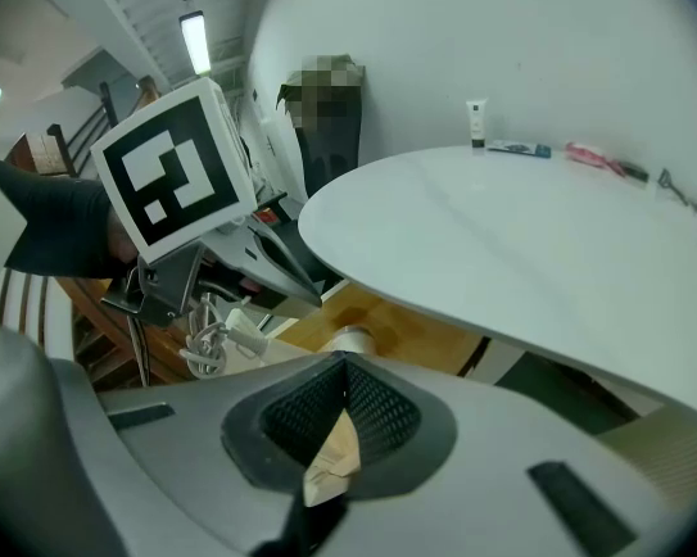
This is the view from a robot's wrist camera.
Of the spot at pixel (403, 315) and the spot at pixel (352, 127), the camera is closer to the spot at pixel (403, 315).
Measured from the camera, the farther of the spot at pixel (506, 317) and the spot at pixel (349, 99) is the spot at pixel (349, 99).
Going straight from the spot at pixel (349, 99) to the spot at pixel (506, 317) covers 857 mm.
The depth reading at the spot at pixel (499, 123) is 356 mm.
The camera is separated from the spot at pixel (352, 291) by 356 mm.
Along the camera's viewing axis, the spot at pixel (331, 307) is 343 mm out.
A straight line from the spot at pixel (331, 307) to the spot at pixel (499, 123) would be 640 mm long.
